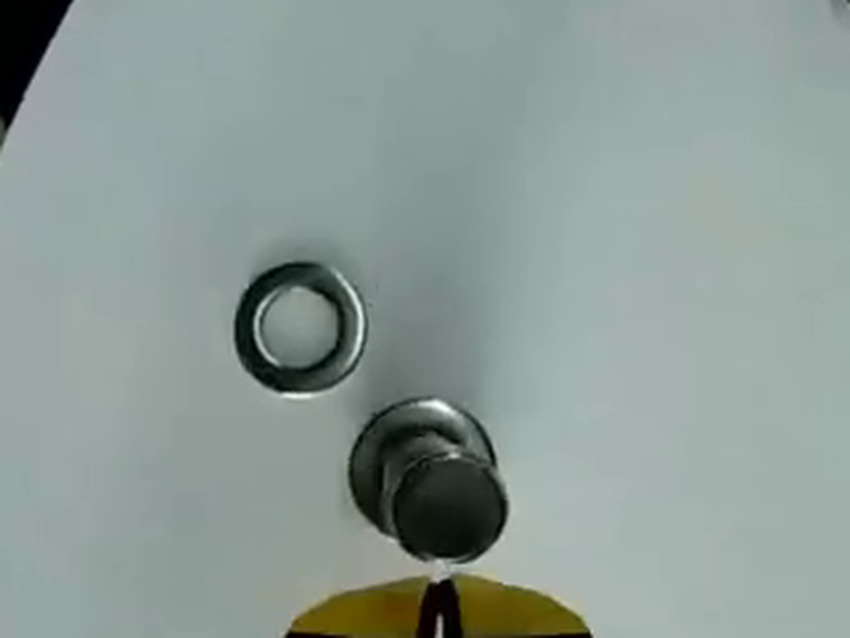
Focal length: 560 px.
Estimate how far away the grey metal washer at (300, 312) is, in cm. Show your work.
Real span ≈ 3.6 cm
Opposite edges: (300, 263), (300, 395)
Span in the image = 395 − 263 = 132 px
Distance from the camera = focal length × real span ÷ span in the image = 560 × 3.6 ÷ 132 = 15.3 cm
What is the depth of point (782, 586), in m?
0.149
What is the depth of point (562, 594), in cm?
14.5
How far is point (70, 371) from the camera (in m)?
0.145
